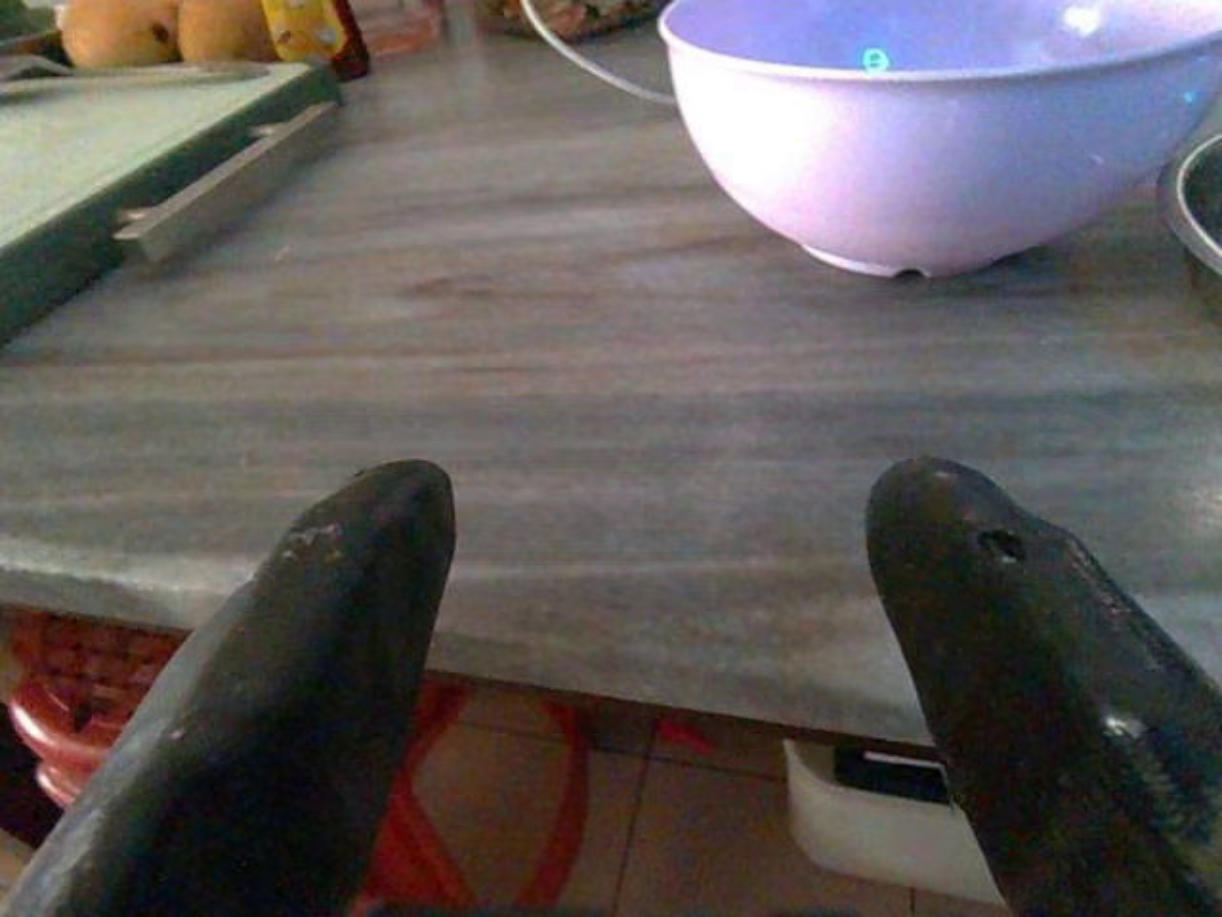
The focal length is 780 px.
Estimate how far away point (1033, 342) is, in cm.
18.2
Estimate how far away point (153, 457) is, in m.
0.189
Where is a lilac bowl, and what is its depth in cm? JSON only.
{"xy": [915, 134], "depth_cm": 15.5}
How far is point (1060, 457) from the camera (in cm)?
15.6
